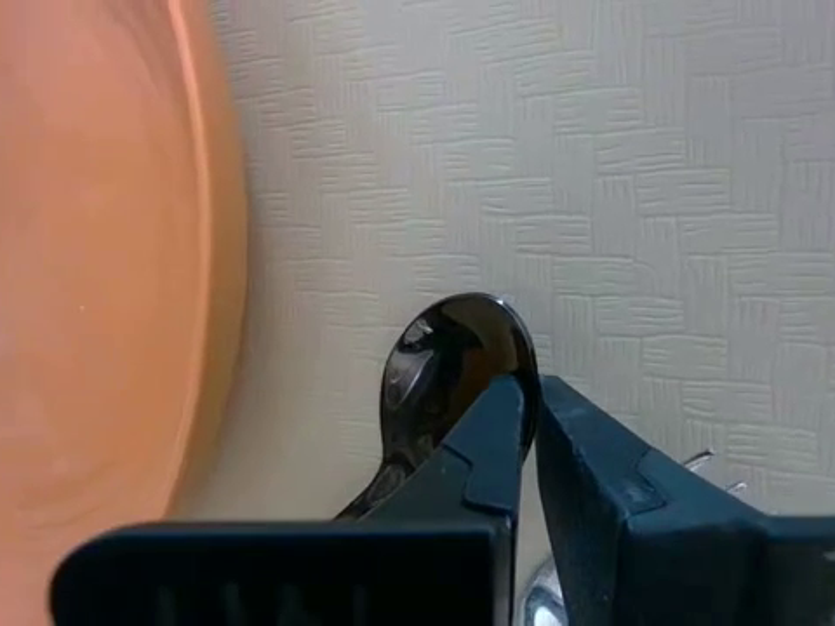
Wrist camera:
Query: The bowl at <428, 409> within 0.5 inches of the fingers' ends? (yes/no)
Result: No.
